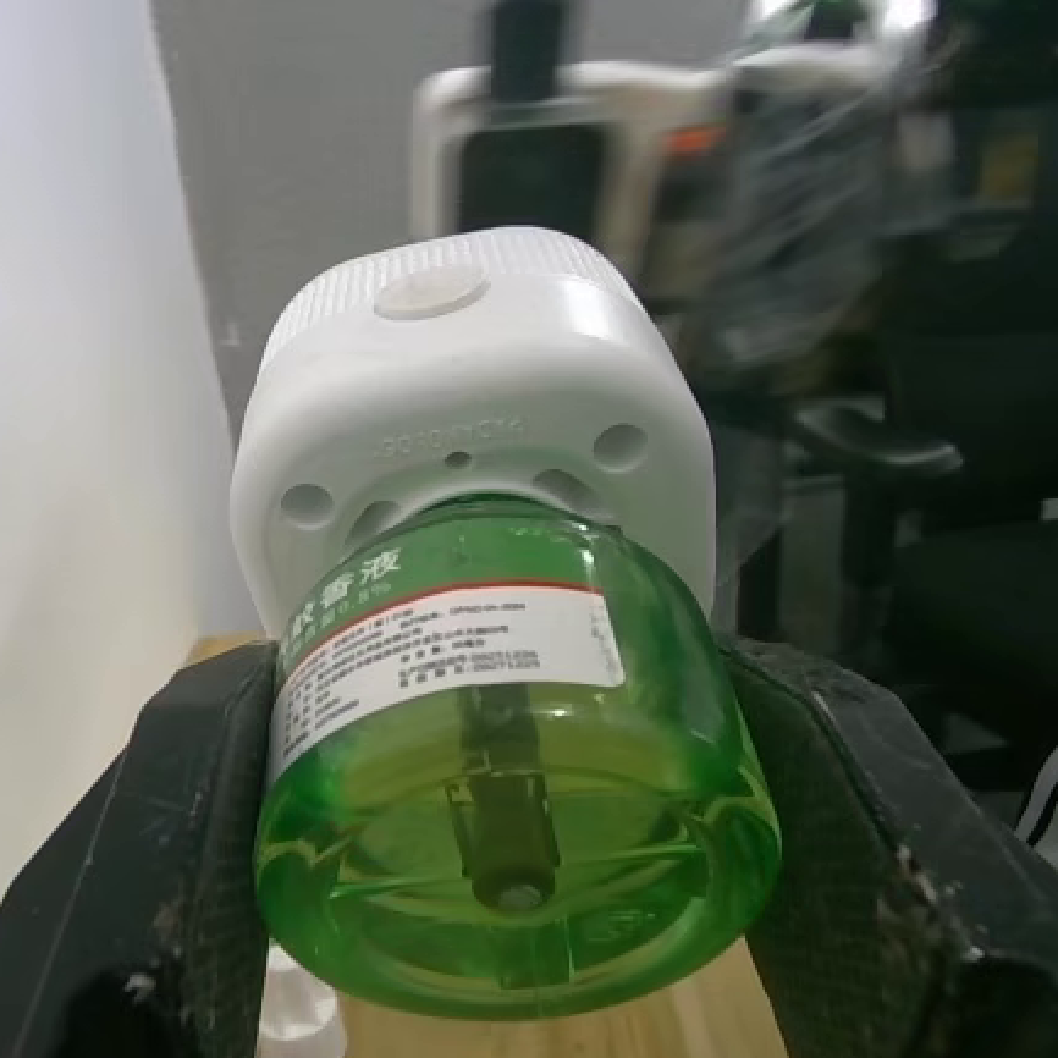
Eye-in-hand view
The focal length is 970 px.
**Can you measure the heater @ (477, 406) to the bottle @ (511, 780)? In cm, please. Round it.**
4 cm

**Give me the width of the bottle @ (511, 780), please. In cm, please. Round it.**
4 cm

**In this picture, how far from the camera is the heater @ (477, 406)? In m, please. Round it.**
0.09 m

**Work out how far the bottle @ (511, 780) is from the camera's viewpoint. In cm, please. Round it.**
7 cm

